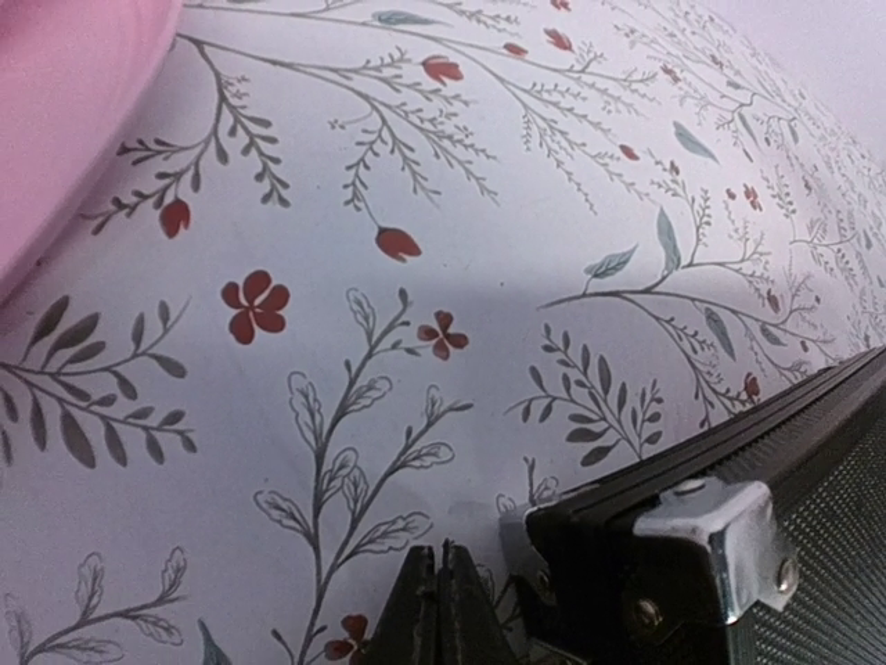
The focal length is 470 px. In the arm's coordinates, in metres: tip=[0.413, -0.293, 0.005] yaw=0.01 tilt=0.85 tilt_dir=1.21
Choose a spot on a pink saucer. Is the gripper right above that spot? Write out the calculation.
Pink saucer: pixel (80, 61)
Going straight down, the gripper lands at: (433, 562)
Offset right in the image ≈ -0.113 m
Offset up in the image ≈ 0.123 m
Image right, in the arm's axes = (cos(yaw), sin(yaw)) = (cos(0.01), sin(0.01)) = (1.000, 0.010)
Image up, in the arm's axes = (-sin(yaw), cos(yaw)) = (-0.010, 1.000)
Move = offset right × image right + offset up × image up = -0.113 × (1.000, 0.010) + 0.123 × (-0.010, 1.000) = (-0.114, 0.122) m
Target = tip + move = (0.413, -0.293) + (-0.114, 0.122) = (0.299, -0.171) m
Distance to move = √((-0.114)² + 0.122²) = 0.167 m
Lined up (within 0.02 m)? 0.167 ≥ 0.02, so no
